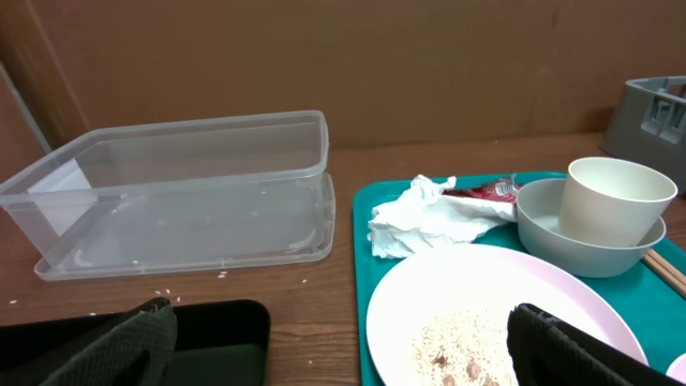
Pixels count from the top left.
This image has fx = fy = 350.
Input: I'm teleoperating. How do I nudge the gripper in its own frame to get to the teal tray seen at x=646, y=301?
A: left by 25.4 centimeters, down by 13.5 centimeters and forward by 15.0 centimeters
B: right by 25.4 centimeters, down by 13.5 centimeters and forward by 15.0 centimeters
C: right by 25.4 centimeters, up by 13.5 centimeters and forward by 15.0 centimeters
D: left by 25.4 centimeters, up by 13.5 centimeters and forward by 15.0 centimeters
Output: B: right by 25.4 centimeters, down by 13.5 centimeters and forward by 15.0 centimeters
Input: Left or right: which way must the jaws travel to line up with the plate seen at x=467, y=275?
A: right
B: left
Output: A: right
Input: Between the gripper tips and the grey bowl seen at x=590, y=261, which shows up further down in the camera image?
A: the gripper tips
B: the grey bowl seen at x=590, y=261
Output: A: the gripper tips
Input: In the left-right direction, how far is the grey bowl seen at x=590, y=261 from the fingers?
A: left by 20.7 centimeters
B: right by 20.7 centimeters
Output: B: right by 20.7 centimeters
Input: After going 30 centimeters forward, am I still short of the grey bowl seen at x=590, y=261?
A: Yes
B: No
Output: B: No
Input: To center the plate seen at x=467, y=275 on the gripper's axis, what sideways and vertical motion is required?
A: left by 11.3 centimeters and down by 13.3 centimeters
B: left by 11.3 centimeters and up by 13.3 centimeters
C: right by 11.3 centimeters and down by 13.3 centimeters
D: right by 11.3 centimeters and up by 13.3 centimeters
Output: C: right by 11.3 centimeters and down by 13.3 centimeters
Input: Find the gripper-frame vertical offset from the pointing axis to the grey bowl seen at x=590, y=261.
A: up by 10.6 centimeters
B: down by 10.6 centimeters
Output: B: down by 10.6 centimeters
